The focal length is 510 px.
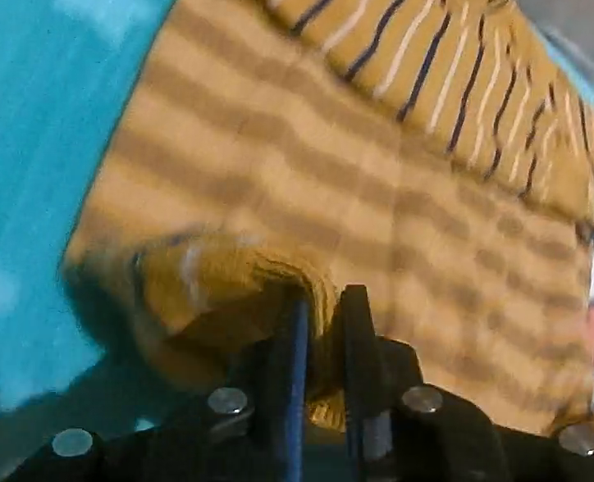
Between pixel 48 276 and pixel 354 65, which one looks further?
pixel 354 65

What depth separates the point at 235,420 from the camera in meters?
0.08

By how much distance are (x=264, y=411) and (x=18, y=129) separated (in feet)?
0.59

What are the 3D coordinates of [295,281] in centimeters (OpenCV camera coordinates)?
(0.0, 1.1, 13.6)

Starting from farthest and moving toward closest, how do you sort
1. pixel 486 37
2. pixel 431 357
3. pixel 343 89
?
pixel 486 37
pixel 343 89
pixel 431 357

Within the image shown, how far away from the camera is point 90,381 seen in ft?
0.62

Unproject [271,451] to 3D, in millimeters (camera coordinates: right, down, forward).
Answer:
(-4, 33, 75)

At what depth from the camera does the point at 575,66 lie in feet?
1.74

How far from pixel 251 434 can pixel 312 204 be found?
0.19 meters

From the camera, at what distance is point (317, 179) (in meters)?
0.27

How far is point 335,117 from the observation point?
0.29 m

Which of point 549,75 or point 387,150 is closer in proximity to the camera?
point 387,150

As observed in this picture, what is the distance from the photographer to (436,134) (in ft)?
1.03

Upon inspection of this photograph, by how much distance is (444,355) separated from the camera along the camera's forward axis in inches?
10.77

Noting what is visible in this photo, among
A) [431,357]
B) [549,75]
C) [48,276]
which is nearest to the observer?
[48,276]

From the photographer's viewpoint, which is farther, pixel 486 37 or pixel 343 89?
pixel 486 37

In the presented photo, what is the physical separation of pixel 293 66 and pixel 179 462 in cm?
25.0

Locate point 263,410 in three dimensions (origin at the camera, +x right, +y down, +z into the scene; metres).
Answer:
(-0.006, 0.029, 0.083)

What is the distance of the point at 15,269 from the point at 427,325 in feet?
0.69

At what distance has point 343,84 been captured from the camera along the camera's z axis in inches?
11.65

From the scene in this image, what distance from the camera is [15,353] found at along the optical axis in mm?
175

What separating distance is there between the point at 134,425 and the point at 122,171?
108mm

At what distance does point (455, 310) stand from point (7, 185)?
9.65 inches
